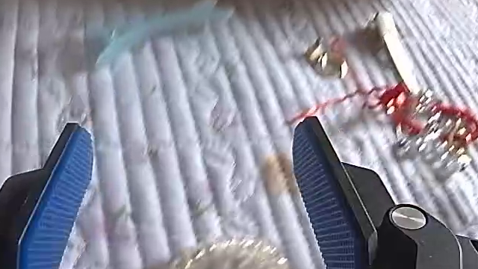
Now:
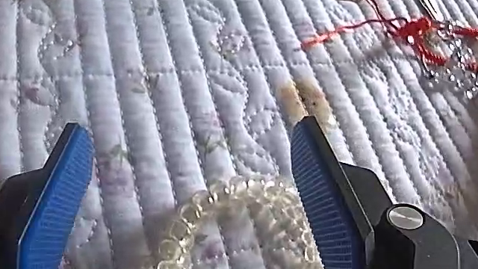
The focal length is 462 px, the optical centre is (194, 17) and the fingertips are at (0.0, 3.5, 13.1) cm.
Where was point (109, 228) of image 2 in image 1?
out of view
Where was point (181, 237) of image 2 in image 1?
out of view
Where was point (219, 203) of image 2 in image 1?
[206, 257]
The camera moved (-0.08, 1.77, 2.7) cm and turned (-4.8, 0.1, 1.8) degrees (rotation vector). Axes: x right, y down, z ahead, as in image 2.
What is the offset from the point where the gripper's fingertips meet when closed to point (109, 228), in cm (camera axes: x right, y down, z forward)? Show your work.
Same point in image 1: out of view, so can't triangulate
Estimated depth ≈ 11.8 cm
Right of the camera ≈ -2.4 cm
Down from the camera ≈ 5.9 cm
From the fingertips = (right, down, depth) - fingertips = (-2.4, 5.9, 11.8) - (0.0, 3.5, 13.1) = (-2.4, 2.4, -1.3) cm
Between the fingers? no
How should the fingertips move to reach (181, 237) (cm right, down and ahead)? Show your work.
Same point in image 1: out of view, so can't triangulate
Estimated depth ≈ 12.1 cm
Right of the camera ≈ -0.4 cm
Down from the camera ≈ 6.3 cm
From the fingertips = (right, down, depth) - fingertips = (-0.4, 6.3, 12.1) - (0.0, 3.5, 13.1) = (-0.4, 2.8, -1.0) cm
Between the fingers? no
